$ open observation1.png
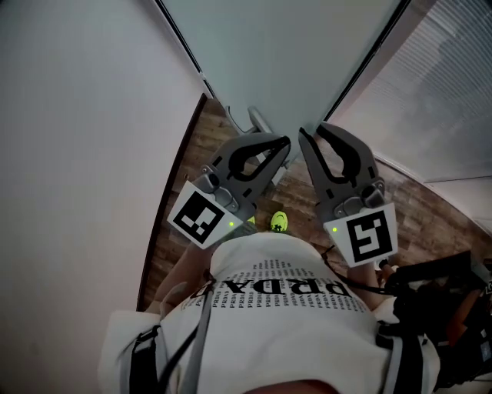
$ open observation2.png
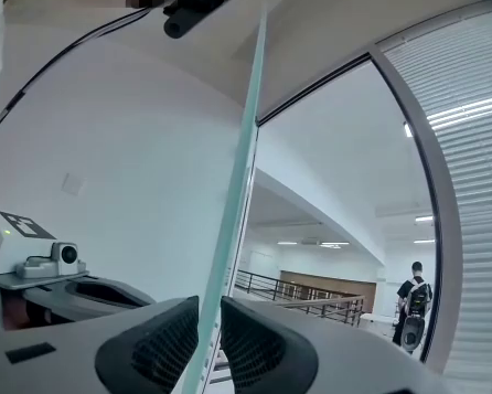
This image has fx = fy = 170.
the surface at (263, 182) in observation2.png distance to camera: 5.2 ft
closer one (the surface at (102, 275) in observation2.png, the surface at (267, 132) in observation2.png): The surface at (102, 275) in observation2.png
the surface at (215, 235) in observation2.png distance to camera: 3.9 ft
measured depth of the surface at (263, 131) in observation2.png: 5.5 ft
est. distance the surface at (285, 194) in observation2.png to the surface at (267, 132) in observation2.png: 2.2 ft
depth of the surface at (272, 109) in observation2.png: 4.7 ft
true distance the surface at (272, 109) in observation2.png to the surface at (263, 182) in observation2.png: 2.2 ft
